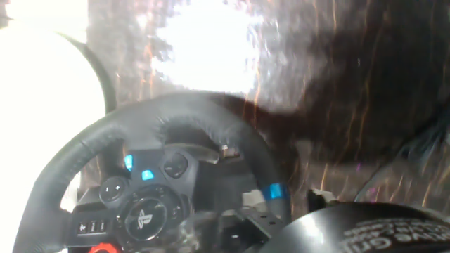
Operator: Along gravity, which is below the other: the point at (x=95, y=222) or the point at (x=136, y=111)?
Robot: the point at (x=136, y=111)
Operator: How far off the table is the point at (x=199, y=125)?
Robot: 10.1 centimetres
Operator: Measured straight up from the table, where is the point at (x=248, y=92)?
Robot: 0.0 centimetres
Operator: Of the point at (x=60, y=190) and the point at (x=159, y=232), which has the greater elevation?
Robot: the point at (x=159, y=232)
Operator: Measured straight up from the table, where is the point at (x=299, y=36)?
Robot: 0.0 centimetres
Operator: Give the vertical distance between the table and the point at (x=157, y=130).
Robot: 10.1 centimetres
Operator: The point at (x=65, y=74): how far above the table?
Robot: 1.6 centimetres
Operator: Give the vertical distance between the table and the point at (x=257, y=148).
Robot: 13.5 centimetres
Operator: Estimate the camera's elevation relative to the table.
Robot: 43.9 centimetres
